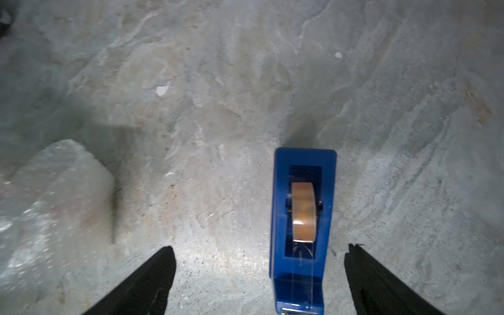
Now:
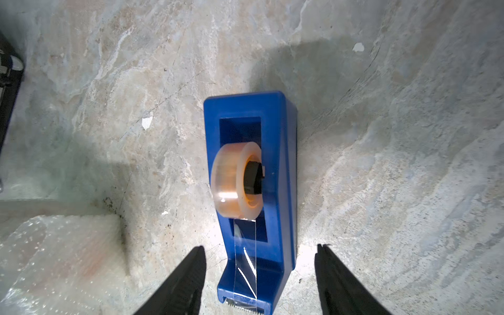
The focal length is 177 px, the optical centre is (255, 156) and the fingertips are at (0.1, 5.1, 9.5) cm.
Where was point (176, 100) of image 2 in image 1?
[195, 74]
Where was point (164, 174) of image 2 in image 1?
[174, 137]
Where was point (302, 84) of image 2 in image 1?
[301, 73]
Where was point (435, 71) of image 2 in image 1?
[380, 75]
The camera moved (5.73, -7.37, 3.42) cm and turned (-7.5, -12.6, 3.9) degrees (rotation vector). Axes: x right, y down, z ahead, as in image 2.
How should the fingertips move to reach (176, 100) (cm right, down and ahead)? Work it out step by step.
Match in image 1: (195, 74)
Lens distortion: small
Corrected for the turn = (195, 74) rotated by (7.5, 12.6, -3.9) degrees = (227, 52)
Parallax in x = 227 - 176 = 51 px
Pixels from centre = 227 - 255 = -28 px
Depth = (focal length * move right - pixels from centre * move ahead) / parallax = (177 * 5.73 - (-28) * 3.42) / 51 = (1014.21 - (-95.76)) / 51 = 1109.97 / 51 = 21.8 cm
Right of the camera: about -9.8 cm
Down from the camera: about -6.3 cm
Offset = (right, down, depth) - fingertips = (-9.8, -6.3, 21.8) - (0.1, 5.1, 9.5) = (-9.9, -11.4, 12.3) cm
Is that point where the fingertips would close? no
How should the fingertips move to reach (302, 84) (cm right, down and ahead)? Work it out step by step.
Match in image 1: (301, 73)
Lens distortion: small, but non-square pixels can throw off triangulation
Estimated depth: about 16.9 cm
Right of the camera: about 4.5 cm
Down from the camera: about -6.4 cm
Offset = (right, down, depth) - fingertips = (4.5, -6.4, 16.9) - (0.1, 5.1, 9.5) = (4.4, -11.5, 7.4) cm
Is that point where the fingertips would close? no
